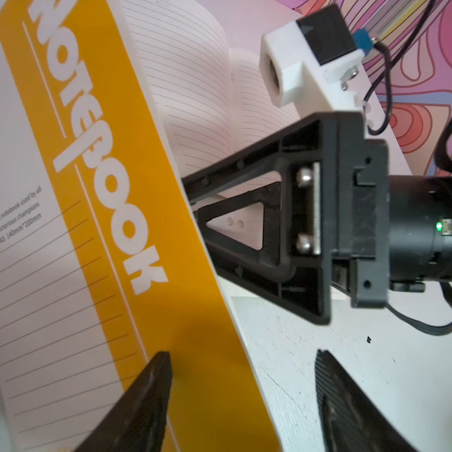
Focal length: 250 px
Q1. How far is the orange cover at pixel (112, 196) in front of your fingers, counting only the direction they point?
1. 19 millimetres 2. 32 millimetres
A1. 2

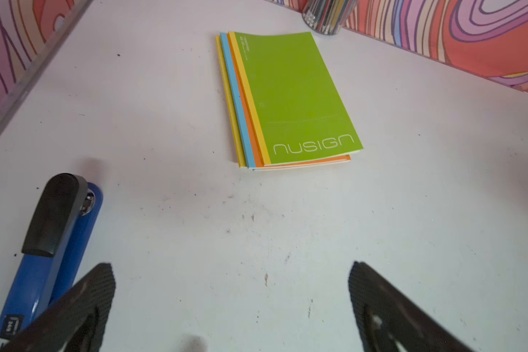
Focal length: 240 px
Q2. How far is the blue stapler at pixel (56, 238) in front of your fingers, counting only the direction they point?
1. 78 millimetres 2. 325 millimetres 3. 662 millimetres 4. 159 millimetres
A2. 1

